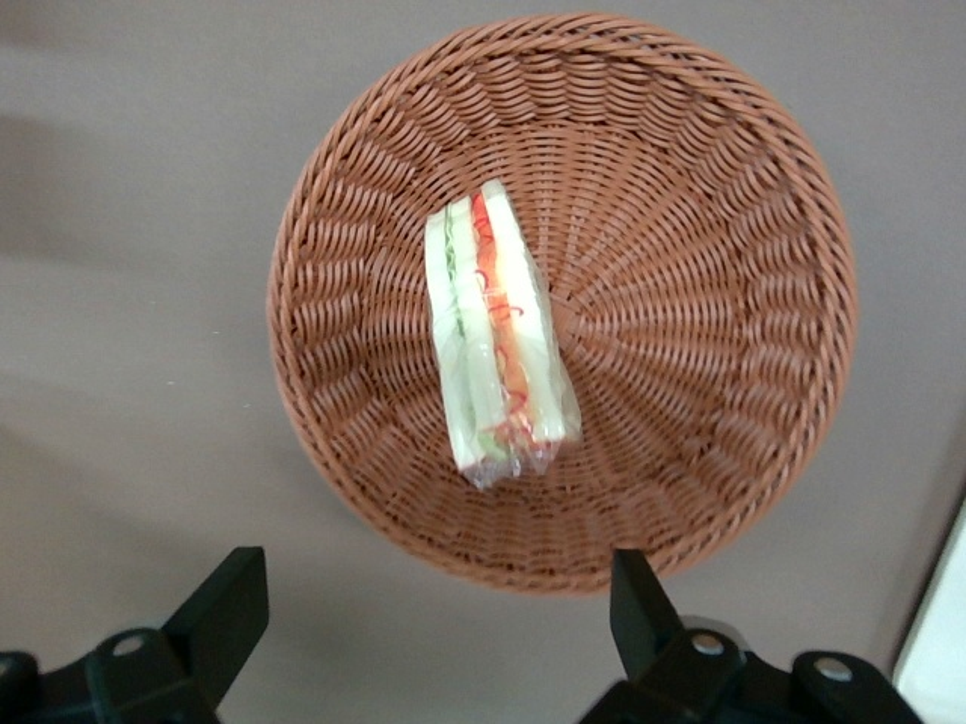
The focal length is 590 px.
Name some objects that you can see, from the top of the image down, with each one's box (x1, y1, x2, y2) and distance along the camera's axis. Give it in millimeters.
1. brown wicker basket: [269, 15, 856, 593], 313 mm
2. wrapped sandwich: [426, 181, 581, 487], 233 mm

